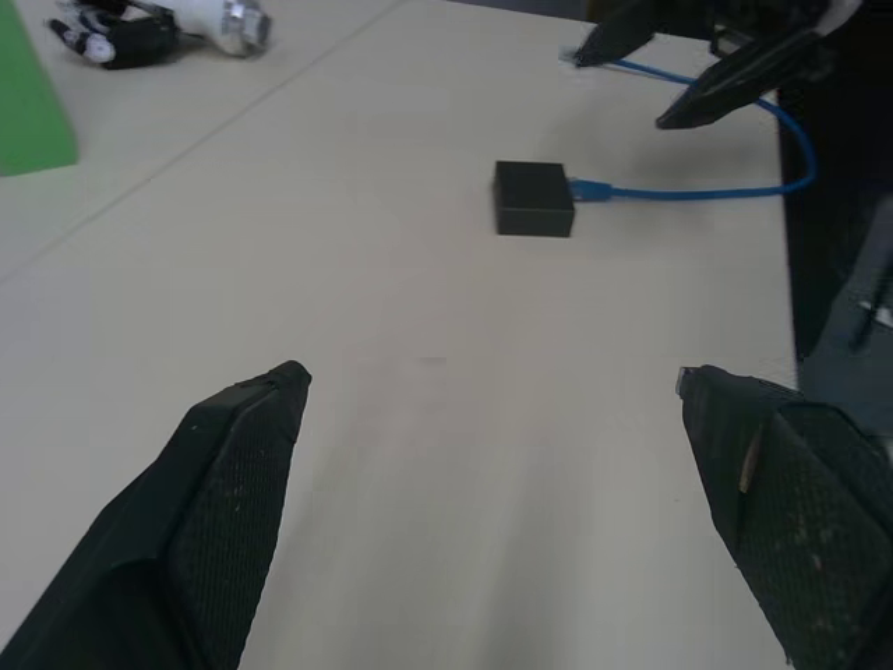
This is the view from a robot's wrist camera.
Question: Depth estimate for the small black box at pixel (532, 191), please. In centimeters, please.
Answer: Approx. 32.0 cm.

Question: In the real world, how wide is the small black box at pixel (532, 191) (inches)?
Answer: Approx. 1.7 in.

